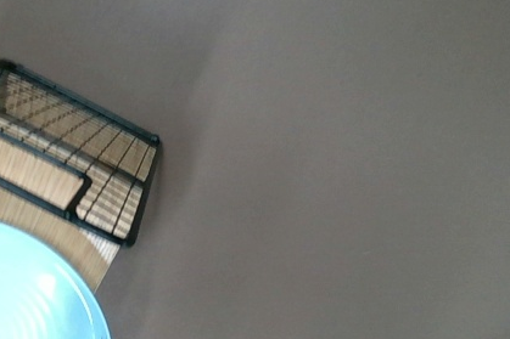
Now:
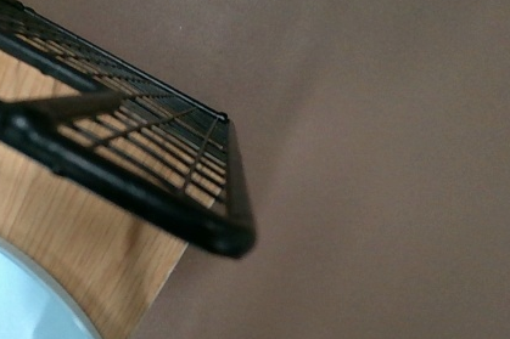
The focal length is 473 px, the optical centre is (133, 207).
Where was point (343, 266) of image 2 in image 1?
[239, 233]
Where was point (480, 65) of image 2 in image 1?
[316, 102]
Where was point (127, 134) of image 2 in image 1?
[97, 198]
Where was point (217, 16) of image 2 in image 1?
[149, 70]
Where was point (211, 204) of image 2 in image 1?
[128, 224]
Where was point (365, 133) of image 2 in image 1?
[249, 146]
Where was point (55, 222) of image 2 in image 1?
[58, 224]
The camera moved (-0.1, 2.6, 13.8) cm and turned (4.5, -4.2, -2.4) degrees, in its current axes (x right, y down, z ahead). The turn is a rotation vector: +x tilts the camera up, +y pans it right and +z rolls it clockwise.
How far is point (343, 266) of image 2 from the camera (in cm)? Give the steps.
In image 1: (239, 233)
Lens distortion: small
With the camera's turn undone = (239, 233) rotated by (-4.5, 4.2, 2.4) degrees = (275, 277)
Shift in x = 275 - 343 = -68 px
Pixels from centre = 275 - 133 = 142 px
Depth = (focal length * move right - pixels from centre * move ahead) / shift = (473 * (-0.1) - 142 * 13.8) / (-68) = (-47.3 - 1959.6) / (-68) = -2006.9 / (-68) = 29.5 cm
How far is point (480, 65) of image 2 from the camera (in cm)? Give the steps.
In image 1: (316, 102)
Lens distortion: small
With the camera's turn undone = (316, 102) rotated by (-4.5, 4.2, 2.4) degrees = (358, 146)
Shift in x = 358 - 480 = -122 px
Pixels from centre = 358 - 133 = 225 px
Depth = (focal length * move right - pixels from centre * move ahead) / shift = (473 * (-0.1) - 225 * 13.8) / (-122) = (-47.3 - 3105) / (-122) = -3152.3 / (-122) = 25.8 cm
